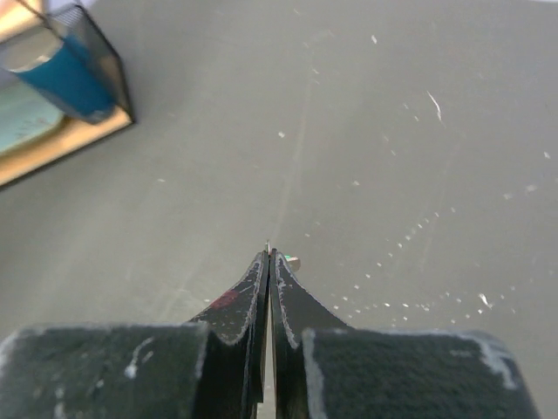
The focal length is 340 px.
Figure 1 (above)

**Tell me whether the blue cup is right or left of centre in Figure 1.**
left

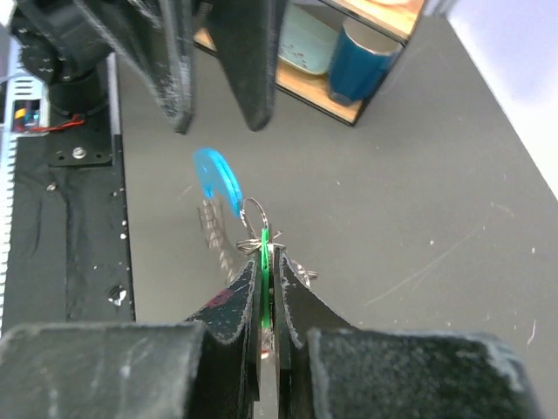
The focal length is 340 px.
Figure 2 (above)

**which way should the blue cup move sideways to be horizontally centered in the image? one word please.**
left

